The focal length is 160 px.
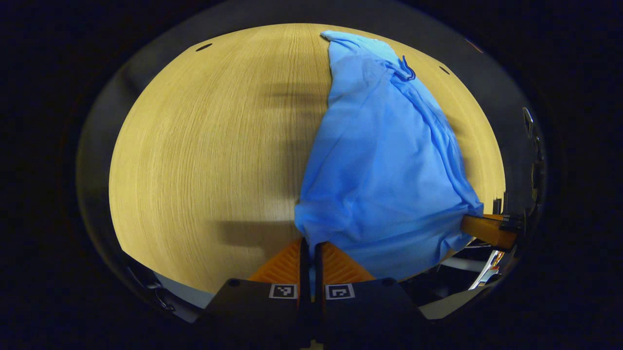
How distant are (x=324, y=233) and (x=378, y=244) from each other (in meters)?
0.07

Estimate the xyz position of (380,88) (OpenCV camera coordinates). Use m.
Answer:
(0.098, -0.145, 0.170)

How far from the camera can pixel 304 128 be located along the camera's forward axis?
16.5cm

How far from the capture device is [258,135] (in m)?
0.16

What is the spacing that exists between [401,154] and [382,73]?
0.534 feet

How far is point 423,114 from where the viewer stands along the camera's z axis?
17.8cm

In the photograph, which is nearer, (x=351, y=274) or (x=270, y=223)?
(x=351, y=274)

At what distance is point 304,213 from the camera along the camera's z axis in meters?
0.14

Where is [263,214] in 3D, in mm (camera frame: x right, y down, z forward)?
(-48, 40, 147)

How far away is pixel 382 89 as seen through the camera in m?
0.17

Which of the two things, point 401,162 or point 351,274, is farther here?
point 401,162

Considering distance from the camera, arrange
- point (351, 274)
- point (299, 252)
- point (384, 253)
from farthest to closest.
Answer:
point (384, 253) → point (299, 252) → point (351, 274)

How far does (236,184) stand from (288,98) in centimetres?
13.3

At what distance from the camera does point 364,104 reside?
16.2cm

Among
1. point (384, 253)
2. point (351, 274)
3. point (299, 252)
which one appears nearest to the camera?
point (351, 274)

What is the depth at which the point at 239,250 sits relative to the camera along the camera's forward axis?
0.14 m

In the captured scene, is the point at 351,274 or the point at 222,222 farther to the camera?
the point at 222,222

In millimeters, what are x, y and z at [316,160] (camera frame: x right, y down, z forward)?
(5, -20, 152)

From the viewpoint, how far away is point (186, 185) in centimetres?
14.1

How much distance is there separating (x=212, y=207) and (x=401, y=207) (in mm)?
208

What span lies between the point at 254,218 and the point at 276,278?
0.264 feet

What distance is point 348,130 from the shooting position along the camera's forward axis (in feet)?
0.51

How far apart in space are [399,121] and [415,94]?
0.299 ft
